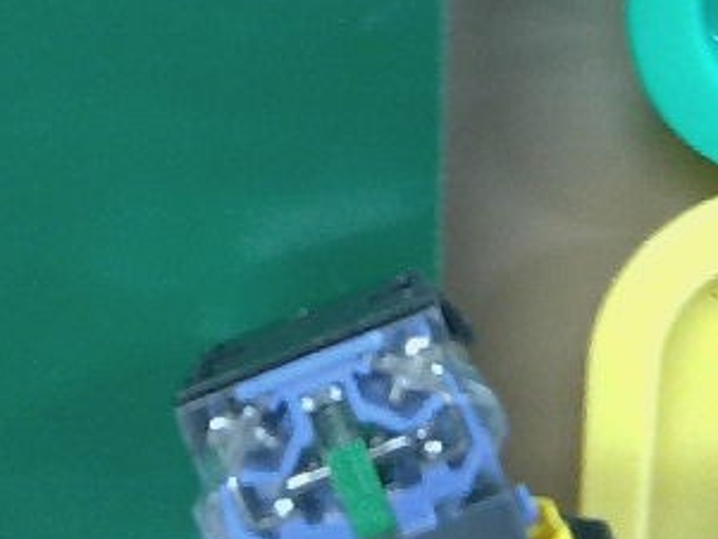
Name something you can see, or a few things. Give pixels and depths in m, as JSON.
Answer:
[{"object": "button", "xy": [354, 499], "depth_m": 0.135}]

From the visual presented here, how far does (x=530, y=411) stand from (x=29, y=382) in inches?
5.05

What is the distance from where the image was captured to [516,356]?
25.6 cm

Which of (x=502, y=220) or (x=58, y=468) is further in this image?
(x=502, y=220)

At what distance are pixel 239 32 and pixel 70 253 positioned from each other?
42 mm

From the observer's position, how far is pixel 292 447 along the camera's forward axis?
138 millimetres

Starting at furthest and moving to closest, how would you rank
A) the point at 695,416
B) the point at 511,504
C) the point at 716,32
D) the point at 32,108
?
1. the point at 695,416
2. the point at 716,32
3. the point at 32,108
4. the point at 511,504

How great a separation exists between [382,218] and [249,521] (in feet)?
0.177

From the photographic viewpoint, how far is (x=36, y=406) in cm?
17.1

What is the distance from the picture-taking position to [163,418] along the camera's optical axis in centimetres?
17.4

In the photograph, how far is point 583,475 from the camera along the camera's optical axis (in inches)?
9.36

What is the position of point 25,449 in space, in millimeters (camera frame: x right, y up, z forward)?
(-52, -28, 173)

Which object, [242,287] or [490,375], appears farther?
[490,375]

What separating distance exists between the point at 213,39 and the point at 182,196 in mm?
24

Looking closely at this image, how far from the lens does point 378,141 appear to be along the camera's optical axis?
166 mm

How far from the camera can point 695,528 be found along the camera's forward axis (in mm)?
268

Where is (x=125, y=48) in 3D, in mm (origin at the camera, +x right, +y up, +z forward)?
(-34, 32, 159)

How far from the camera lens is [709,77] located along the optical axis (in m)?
0.214
